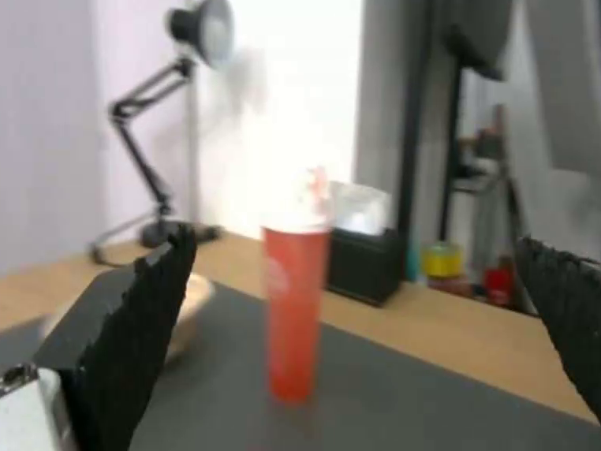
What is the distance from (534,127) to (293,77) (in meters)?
2.15

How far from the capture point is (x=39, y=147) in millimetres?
1156

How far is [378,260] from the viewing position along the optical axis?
70.6cm

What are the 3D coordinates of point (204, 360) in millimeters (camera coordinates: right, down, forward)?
(-136, 145, 550)

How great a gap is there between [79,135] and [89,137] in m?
0.03

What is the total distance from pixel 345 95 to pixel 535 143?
2.13 m

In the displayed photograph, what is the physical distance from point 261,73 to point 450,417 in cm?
76.8

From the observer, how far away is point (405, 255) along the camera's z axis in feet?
2.59

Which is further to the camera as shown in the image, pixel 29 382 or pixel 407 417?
pixel 407 417

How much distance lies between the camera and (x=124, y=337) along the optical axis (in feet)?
0.29

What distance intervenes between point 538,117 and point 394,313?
2.27 metres

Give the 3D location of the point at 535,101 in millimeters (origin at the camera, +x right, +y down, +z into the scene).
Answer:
(1516, -604, 2399)

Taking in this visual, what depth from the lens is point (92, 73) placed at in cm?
126.3

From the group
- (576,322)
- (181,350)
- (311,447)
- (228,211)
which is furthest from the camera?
(228,211)

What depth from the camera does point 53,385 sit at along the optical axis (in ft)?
0.23

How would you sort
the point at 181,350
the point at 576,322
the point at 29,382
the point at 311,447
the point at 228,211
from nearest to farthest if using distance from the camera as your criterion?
the point at 29,382, the point at 576,322, the point at 311,447, the point at 181,350, the point at 228,211

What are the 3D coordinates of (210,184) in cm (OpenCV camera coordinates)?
(-26.1, -8.8, 113.9)

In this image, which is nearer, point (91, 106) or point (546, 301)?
point (546, 301)

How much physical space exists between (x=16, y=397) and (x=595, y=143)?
5.665 feet

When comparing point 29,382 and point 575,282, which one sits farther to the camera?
point 575,282

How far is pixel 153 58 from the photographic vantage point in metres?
1.15

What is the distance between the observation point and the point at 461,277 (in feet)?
3.38

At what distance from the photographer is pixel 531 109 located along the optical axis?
2.42 m
